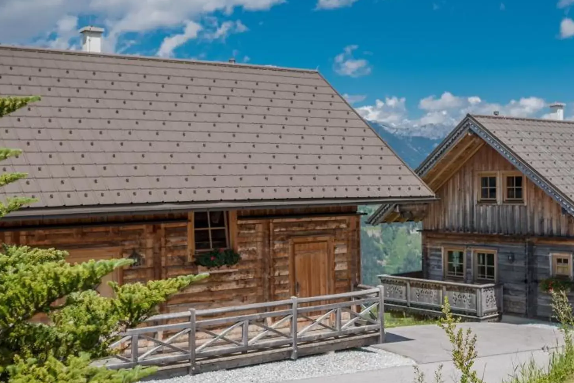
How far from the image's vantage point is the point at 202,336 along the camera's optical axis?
17.8 metres

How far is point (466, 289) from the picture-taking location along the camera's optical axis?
24.7 metres

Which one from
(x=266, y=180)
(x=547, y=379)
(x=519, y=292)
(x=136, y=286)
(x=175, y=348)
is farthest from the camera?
(x=519, y=292)

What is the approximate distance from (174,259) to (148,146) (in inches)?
123

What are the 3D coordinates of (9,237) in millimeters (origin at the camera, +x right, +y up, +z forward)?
(-6045, -1015, 16088)

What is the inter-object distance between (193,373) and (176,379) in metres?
0.46

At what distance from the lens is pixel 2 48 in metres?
19.9

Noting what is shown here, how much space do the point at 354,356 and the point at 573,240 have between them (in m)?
9.96

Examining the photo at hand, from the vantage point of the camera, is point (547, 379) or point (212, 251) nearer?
point (547, 379)

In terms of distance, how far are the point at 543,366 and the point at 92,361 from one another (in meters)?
8.71

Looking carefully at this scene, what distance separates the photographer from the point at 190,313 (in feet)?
52.6

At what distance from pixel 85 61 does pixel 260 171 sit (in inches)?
242

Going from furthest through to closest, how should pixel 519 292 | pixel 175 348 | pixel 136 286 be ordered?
1. pixel 519 292
2. pixel 175 348
3. pixel 136 286

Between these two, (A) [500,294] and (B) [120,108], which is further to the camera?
(A) [500,294]

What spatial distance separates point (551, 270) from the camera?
23704mm

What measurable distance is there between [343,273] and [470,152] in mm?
9472

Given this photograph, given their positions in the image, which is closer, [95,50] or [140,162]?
[140,162]

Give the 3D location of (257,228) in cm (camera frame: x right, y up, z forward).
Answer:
(-75, -99, 1884)

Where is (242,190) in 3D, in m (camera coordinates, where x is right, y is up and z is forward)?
(-1.12, 0.03, 18.40)

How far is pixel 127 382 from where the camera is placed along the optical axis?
6439 millimetres

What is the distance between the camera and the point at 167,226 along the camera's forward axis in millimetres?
17694

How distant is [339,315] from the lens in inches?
716

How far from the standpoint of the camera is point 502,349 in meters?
18.7
